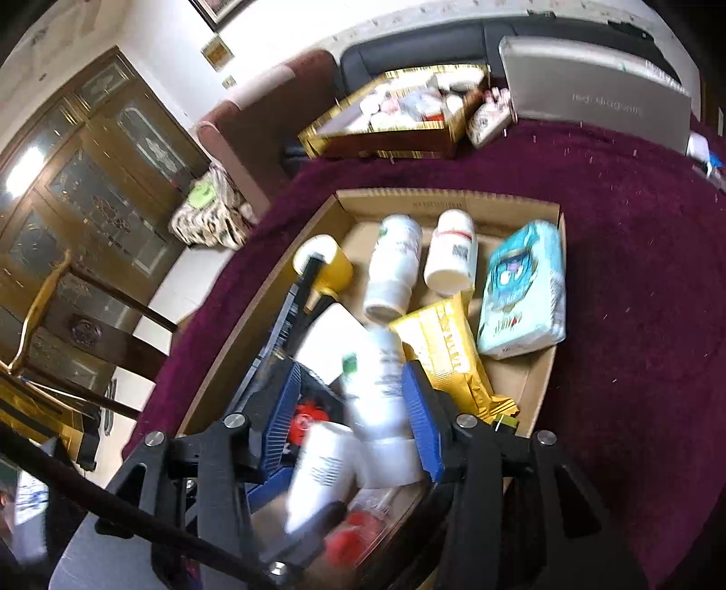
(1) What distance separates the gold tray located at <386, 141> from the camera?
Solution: 11.8 in.
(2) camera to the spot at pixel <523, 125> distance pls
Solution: 10.1 in.
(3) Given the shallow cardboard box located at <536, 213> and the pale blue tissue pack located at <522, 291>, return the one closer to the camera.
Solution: The pale blue tissue pack.
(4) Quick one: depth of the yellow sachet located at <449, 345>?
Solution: 5.4 in.
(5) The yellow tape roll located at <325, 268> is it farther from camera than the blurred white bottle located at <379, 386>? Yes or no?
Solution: Yes.
